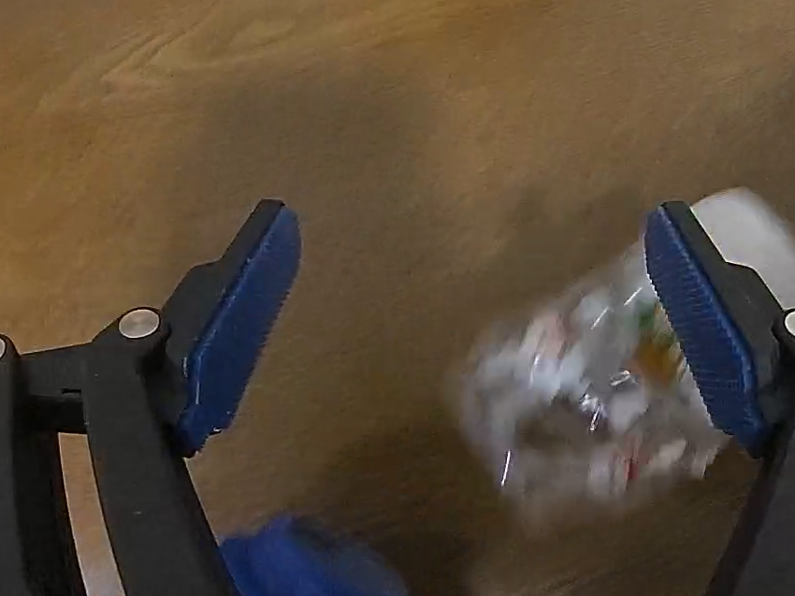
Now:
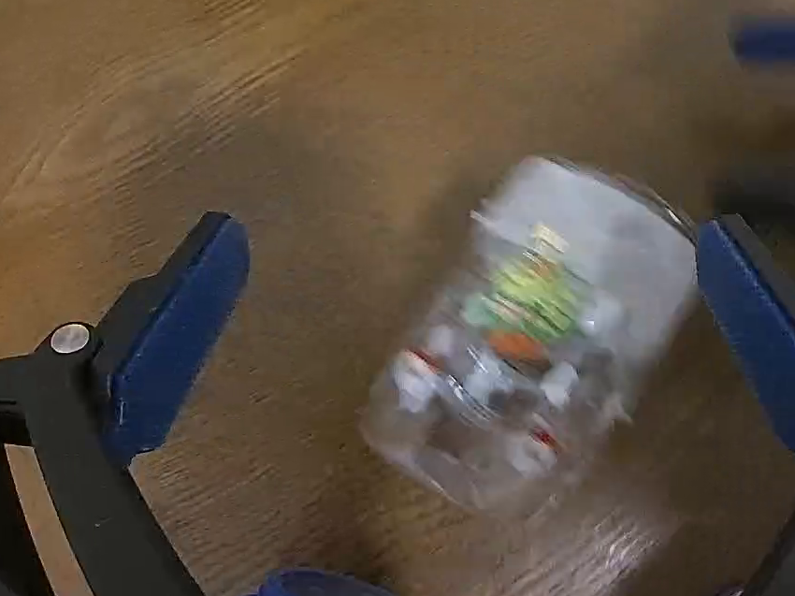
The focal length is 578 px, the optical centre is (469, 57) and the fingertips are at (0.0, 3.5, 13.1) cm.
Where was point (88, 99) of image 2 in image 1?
[222, 1]
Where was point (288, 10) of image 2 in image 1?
out of view
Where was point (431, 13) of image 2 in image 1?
[567, 14]
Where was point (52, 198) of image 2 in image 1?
[159, 85]
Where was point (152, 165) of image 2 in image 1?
[270, 82]
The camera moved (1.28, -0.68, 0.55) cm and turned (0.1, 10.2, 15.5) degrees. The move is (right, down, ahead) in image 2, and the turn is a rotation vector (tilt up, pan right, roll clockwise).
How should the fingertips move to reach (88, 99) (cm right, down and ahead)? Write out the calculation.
In image 1: (222, 1)
Lens distortion: too large to triangulate
Depth ≈ 22.9 cm
Right of the camera ≈ -18.0 cm
Down from the camera ≈ 2.0 cm
From the fingertips = (right, down, depth) - fingertips = (-18.0, 2.0, 22.9) - (0.0, 3.5, 13.1) = (-18.0, -1.5, 9.8) cm
Between the fingers? no
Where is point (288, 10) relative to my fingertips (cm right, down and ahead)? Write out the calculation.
In image 1: out of view, so can't triangulate
Depth ≈ 25.7 cm
Right of the camera ≈ -8.4 cm
Down from the camera ≈ -2.2 cm
From the fingertips = (right, down, depth) - fingertips = (-8.4, -2.2, 25.7) - (0.0, 3.5, 13.1) = (-8.4, -5.7, 12.6) cm
Between the fingers? no
